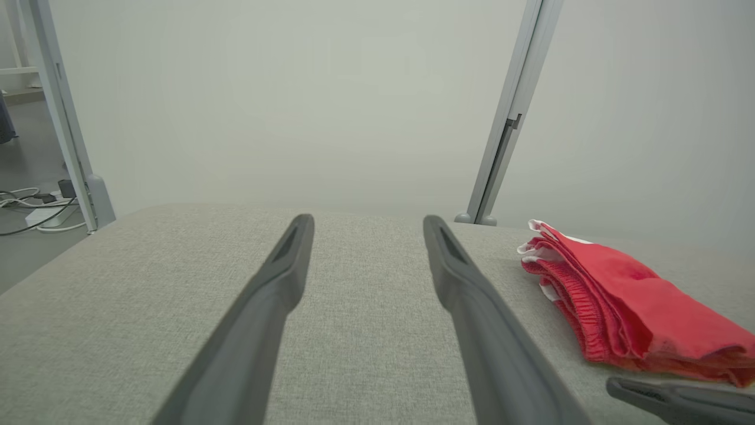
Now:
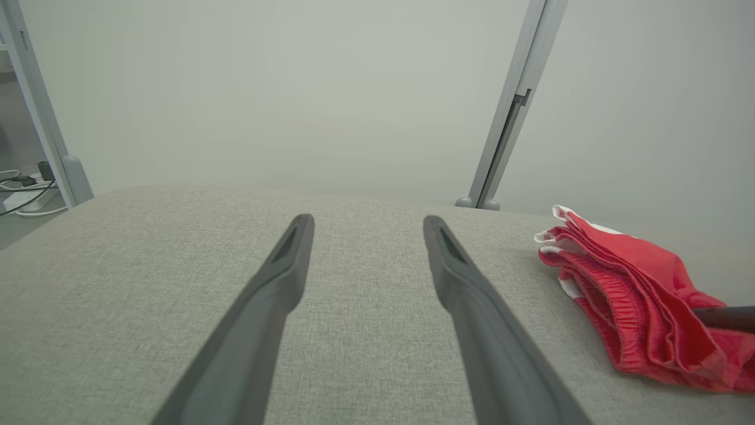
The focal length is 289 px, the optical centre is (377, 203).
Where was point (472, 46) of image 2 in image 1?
[466, 77]
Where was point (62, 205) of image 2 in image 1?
[81, 221]
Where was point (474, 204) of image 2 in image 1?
[472, 220]
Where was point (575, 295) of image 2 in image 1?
[554, 298]
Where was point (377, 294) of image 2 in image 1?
[382, 296]
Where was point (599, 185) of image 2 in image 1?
[590, 201]
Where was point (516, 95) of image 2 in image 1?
[508, 119]
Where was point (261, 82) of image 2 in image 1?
[274, 110]
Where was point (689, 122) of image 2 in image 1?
[672, 142]
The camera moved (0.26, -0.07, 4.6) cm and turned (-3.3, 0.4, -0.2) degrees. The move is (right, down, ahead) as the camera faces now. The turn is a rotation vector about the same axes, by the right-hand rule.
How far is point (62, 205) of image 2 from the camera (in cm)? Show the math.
In image 1: (81, 221)
Lens distortion: too large to triangulate
Estimated depth ≈ 88.6 cm
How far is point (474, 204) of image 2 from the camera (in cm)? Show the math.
In image 1: (472, 220)
Lens distortion: small
With the camera's turn undone = (472, 220) rotated by (3.3, -0.4, 0.2) degrees = (470, 204)
Parallax in x = 470 − 474 = -4 px, too small to triangulate
Estimated depth ≈ 71.6 cm
